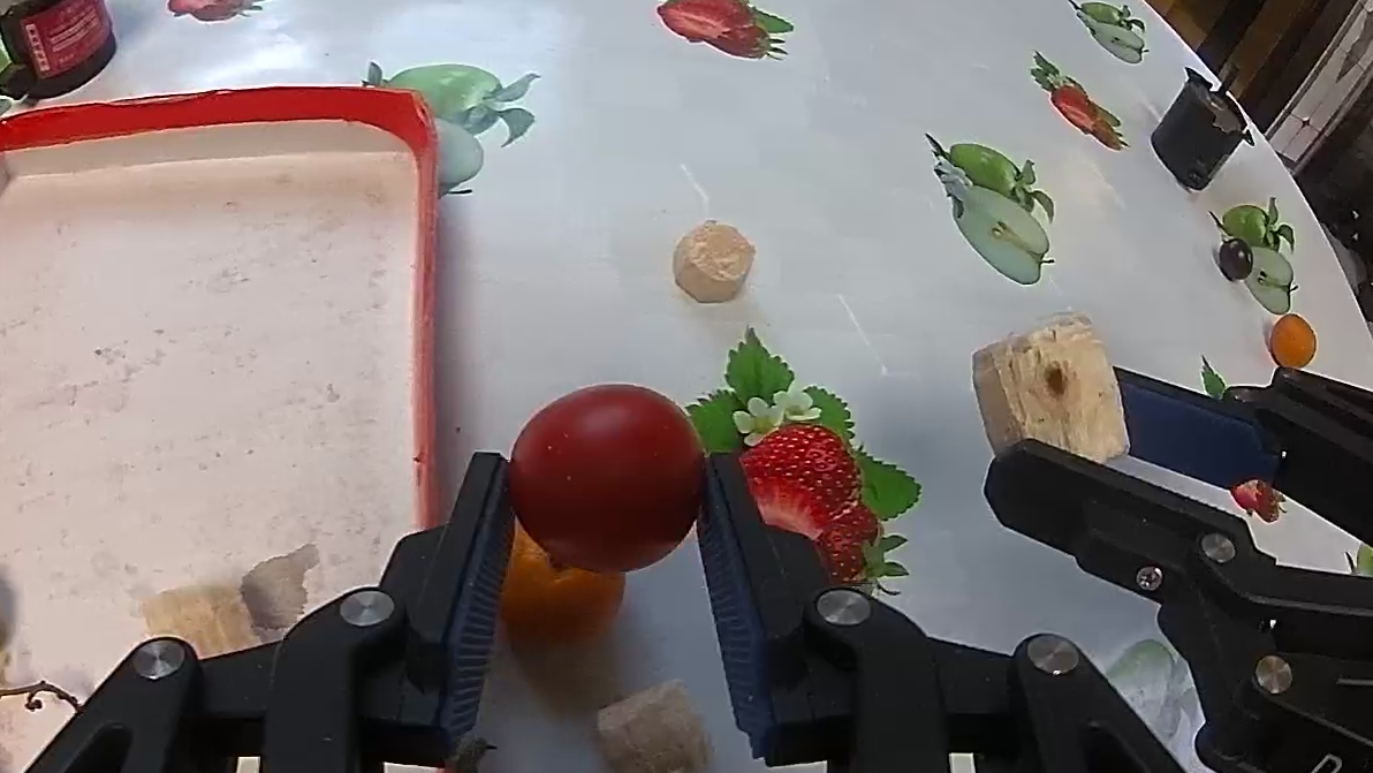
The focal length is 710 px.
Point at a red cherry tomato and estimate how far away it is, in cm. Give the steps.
Location: (609, 463)
Edges: (509, 478), (700, 478)
Span in pixels = 700 - 509 = 191 px
Physical span ≈ 3.2 cm
Depth = focal length · physical span / span in pixels = 710 · 3.2 / 191 = 11.9 cm
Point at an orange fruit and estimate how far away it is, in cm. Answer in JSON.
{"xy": [552, 604], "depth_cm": 15.5}
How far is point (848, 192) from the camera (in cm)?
29.2
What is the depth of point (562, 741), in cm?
15.6
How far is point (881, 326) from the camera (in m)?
0.251
